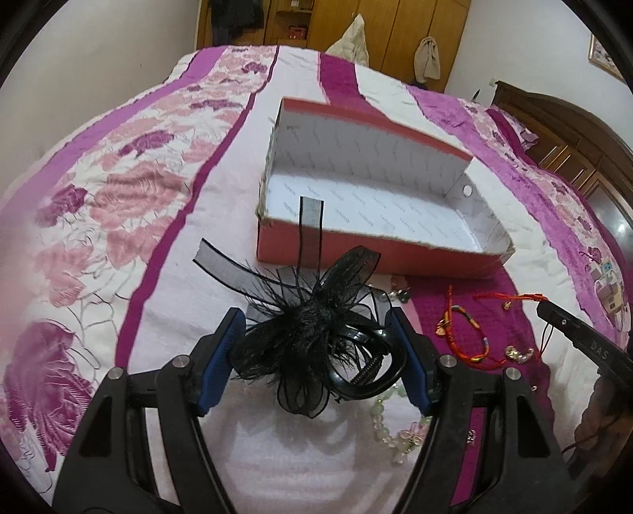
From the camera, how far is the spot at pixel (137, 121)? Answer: approximately 336 mm
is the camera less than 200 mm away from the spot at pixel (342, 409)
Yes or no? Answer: yes
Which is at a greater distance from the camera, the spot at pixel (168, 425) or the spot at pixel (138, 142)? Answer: the spot at pixel (138, 142)
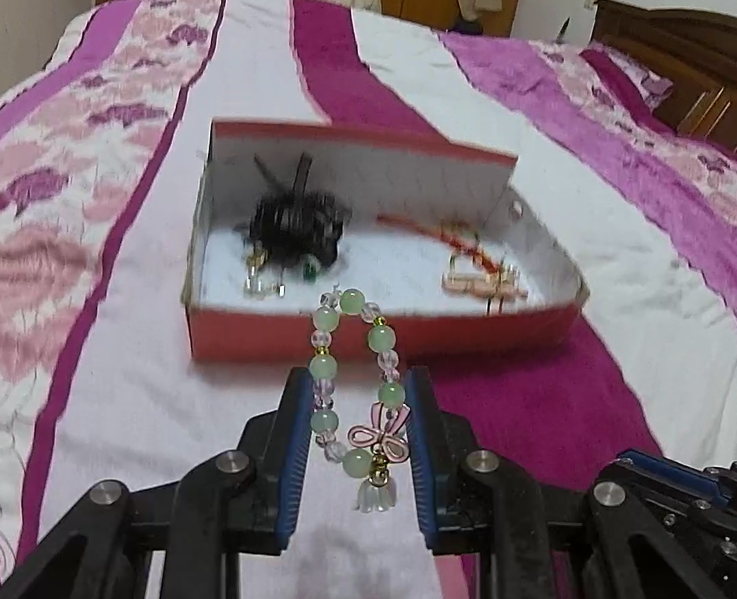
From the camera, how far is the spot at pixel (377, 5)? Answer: approximately 2058 mm
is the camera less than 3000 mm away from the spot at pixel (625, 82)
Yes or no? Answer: yes
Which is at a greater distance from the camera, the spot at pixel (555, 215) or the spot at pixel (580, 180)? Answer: the spot at pixel (580, 180)
